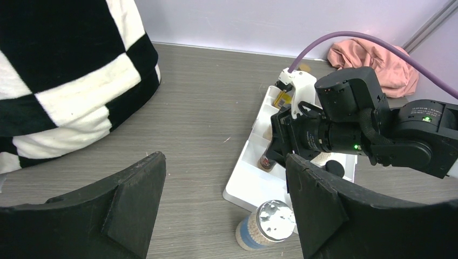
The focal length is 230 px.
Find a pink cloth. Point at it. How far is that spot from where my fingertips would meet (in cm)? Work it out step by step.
Where the fingertips would meet: pixel (225, 159), depth ≈ 14.9 cm
Pink cloth: pixel (354, 53), depth ≈ 78.7 cm
Forward = object depth - fingertip depth = 78.7 - 14.9 = 63.8 cm
Right of the fingertips ≈ 42.8 cm
Down from the fingertips ≈ -28.1 cm
Straight-line distance = √(forward² + right² + down²) = √(63.8² + 42.8² + (-28.1)²) = 81.8 cm
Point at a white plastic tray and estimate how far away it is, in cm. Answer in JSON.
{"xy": [256, 186], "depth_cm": 51.6}
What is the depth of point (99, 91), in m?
0.376
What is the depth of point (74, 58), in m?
0.333
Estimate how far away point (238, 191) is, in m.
0.502
